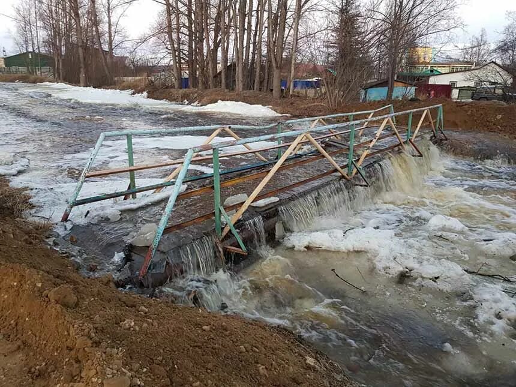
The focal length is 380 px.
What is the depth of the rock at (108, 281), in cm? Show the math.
Opposite edges: (97, 278), (116, 286)
Real span ~ 18.6 cm
Apparent span = sqrt((116 - 97)**2 + (286 - 278)**2) = 21 px
Distance = focal length * real span / apparent span = 380 * 18.6 / 21 = 336.6 cm
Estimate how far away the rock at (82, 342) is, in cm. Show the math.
Opposite edges: (75, 342), (91, 342)
Real span ~ 9.5 cm
Apparent span = 91 - 75 = 16 px
Distance = focal length * real span / apparent span = 380 * 9.5 / 16 = 225.6 cm
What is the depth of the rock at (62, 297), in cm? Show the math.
Opposite edges: (47, 296), (76, 296)
Real span ~ 19.6 cm
Apparent span = 76 - 47 = 29 px
Distance = focal length * real span / apparent span = 380 * 19.6 / 29 = 256.8 cm
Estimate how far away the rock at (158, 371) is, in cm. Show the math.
Opposite edges: (150, 368), (166, 373)
Real span ~ 9.9 cm
Apparent span = sqrt((166 - 150)**2 + (373 - 368)**2) = 17 px
Distance = focal length * real span / apparent span = 380 * 9.9 / 17 = 221.3 cm
